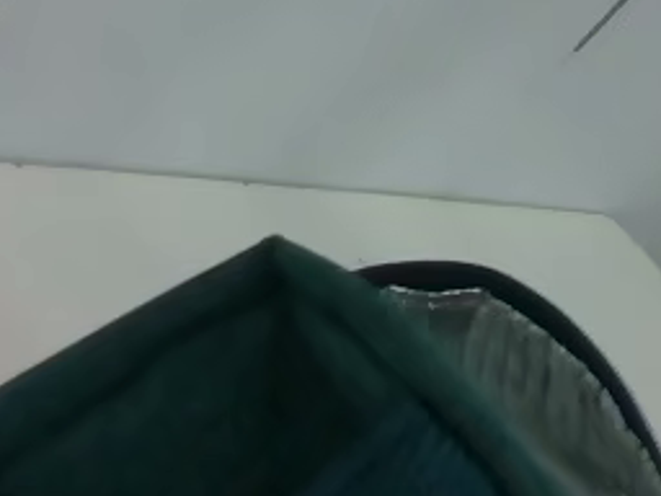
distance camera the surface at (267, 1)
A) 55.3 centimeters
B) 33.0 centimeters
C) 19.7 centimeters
A
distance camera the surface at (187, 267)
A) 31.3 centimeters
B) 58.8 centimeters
B
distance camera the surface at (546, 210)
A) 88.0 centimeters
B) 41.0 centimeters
A
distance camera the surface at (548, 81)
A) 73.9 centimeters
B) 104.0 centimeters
A
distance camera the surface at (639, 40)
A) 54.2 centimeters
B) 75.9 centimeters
B
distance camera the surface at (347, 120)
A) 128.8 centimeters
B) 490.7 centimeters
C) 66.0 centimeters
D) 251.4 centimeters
C
